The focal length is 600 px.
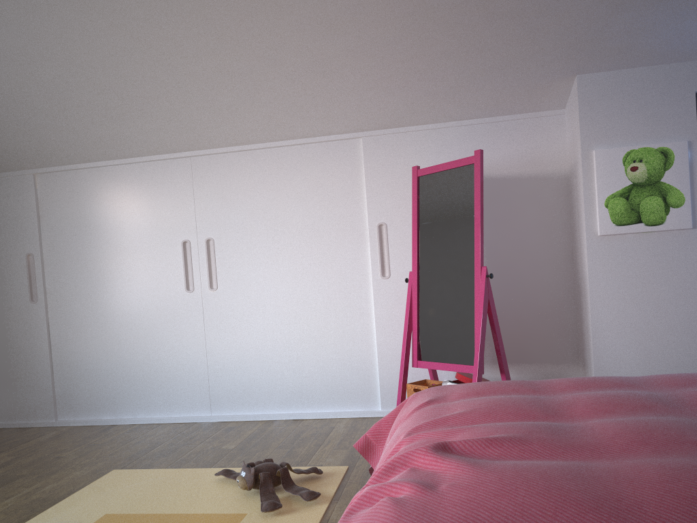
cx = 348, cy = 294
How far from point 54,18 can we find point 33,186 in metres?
1.84

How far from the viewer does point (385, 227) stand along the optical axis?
3693 mm

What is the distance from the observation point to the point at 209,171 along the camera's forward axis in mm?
3898

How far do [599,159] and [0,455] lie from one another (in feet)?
12.2

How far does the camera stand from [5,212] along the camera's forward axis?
163 inches

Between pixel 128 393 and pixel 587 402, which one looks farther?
pixel 128 393

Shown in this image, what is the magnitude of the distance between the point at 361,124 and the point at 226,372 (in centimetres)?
179

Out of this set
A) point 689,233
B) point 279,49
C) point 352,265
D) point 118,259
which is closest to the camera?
point 279,49

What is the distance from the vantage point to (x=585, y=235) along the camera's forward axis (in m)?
3.16

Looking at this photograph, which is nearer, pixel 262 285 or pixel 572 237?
pixel 572 237

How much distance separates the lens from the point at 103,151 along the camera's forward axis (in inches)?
151

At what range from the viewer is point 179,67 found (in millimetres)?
2941

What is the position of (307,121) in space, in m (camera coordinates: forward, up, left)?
(3.53, 1.01, 0.24)

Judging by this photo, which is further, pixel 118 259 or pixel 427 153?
pixel 118 259

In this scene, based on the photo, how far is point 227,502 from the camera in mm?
2457

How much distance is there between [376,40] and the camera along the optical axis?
2779 millimetres

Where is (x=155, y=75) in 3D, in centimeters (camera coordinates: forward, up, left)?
(300, 109, 96)

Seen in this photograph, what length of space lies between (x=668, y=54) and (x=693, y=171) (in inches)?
23.1

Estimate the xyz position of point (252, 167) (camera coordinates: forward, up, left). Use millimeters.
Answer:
(3845, 813, 610)

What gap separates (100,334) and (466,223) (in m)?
2.56

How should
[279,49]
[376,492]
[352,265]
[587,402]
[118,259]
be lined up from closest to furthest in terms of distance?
1. [376,492]
2. [587,402]
3. [279,49]
4. [352,265]
5. [118,259]

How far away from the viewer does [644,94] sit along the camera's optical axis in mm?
3073

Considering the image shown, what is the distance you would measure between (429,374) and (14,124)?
279 centimetres
